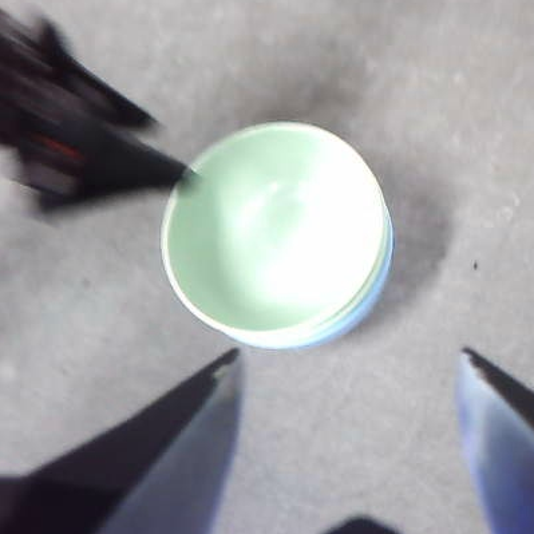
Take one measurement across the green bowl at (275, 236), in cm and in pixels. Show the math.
True span ~ 13.5 cm
Opposite edges: (178, 294), (367, 168)
Span in pixels = sqrt((367 - 178)**2 + (294 - 168)**2) = 227 px
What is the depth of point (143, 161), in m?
0.344
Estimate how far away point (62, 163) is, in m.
0.318
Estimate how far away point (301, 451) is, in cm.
38.3
